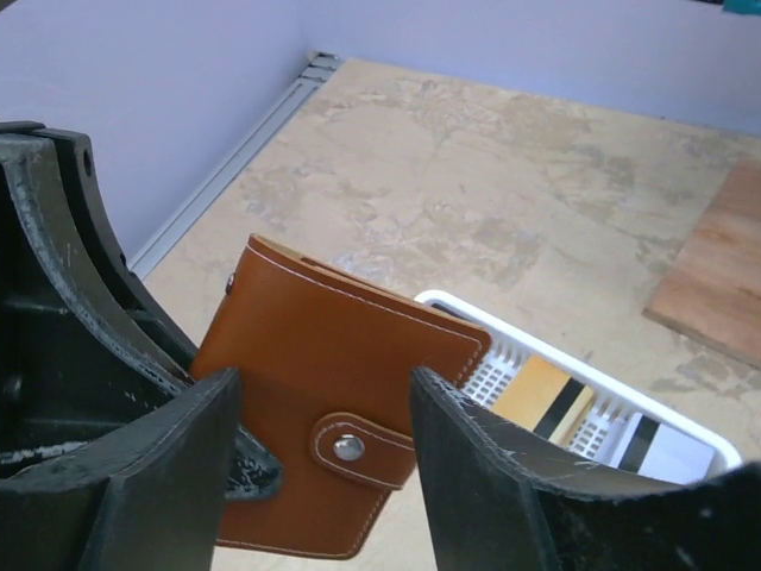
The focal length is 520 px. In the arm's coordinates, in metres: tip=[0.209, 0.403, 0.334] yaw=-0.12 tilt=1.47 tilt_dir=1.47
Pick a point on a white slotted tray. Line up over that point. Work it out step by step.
White slotted tray: at (620, 401)
Going straight down, the gripper lands at: (325, 392)
Error right in the picture ≈ 0.170 m
Error up in the picture ≈ 0.107 m
Picture right, in the arm's axes = (cos(yaw), sin(yaw)) = (cos(-0.12), sin(-0.12)) = (0.993, -0.120)
Picture up, in the arm's axes = (-sin(yaw), cos(yaw)) = (0.120, 0.993)
Move = error right × picture right + error up × picture up = 0.170 × (0.993, -0.120) + 0.107 × (0.120, 0.993) = (0.182, 0.086) m
Target = tip + move = (0.209, 0.403) + (0.182, 0.086) = (0.391, 0.489) m
Distance to move = √(0.182² + 0.086²) = 0.201 m
Lined up to begin with (within 0.02 m)? 0.201 ≥ 0.02, so no
